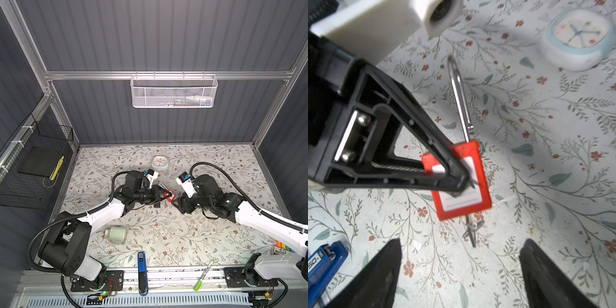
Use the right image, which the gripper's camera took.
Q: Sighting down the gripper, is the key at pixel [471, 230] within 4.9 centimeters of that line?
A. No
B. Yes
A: A.
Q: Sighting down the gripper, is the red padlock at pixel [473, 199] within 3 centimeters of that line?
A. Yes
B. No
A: A.
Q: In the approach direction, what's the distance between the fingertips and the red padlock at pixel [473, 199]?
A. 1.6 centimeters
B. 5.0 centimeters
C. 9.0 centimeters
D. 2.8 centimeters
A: D.
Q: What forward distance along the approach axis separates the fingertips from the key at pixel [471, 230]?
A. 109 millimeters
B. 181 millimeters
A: A.
